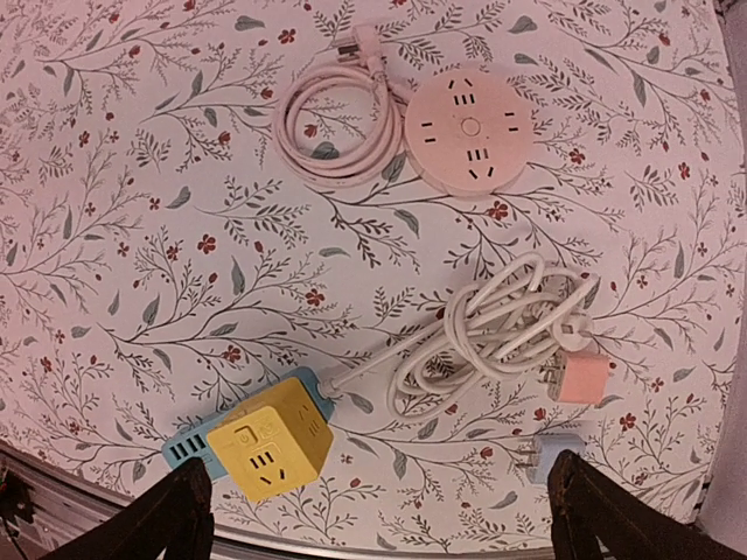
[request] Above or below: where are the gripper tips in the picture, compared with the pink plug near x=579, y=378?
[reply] below
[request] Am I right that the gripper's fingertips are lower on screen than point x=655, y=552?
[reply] no
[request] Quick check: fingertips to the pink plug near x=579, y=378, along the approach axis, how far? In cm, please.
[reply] ~16.1 cm
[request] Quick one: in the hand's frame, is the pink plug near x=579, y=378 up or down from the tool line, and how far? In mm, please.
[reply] down: 105 mm
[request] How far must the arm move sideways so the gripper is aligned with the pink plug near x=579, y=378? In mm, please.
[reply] right: 162 mm
